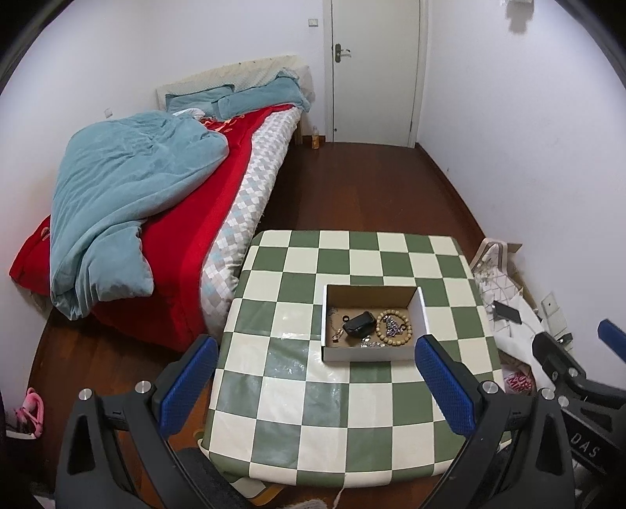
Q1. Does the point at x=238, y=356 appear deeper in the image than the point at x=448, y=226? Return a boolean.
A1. False

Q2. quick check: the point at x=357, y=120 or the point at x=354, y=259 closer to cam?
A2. The point at x=354, y=259, I think.

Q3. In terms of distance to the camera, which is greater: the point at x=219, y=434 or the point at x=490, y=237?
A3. It's the point at x=490, y=237.

